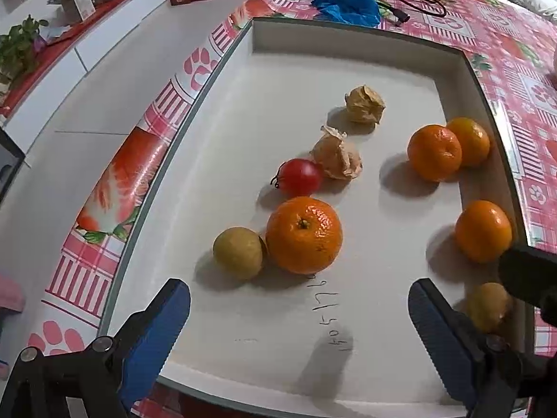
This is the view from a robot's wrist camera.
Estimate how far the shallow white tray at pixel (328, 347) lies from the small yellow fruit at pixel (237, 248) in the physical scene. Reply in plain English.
The real-world distance between the small yellow fruit at pixel (237, 248) and the shallow white tray at pixel (328, 347) is approximately 0.067 m.
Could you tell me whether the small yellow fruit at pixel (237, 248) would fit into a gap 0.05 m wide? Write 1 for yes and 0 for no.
1
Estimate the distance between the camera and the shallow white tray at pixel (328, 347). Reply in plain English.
The distance from the camera to the shallow white tray at pixel (328, 347) comes out to 0.134 m.
